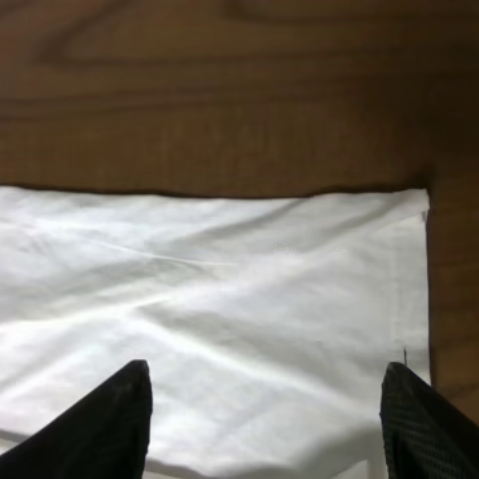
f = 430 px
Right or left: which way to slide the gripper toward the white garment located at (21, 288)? Left
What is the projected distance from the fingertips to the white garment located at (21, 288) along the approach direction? 17.9 centimetres
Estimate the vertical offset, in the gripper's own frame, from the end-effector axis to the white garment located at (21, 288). Down by 8.2 centimetres
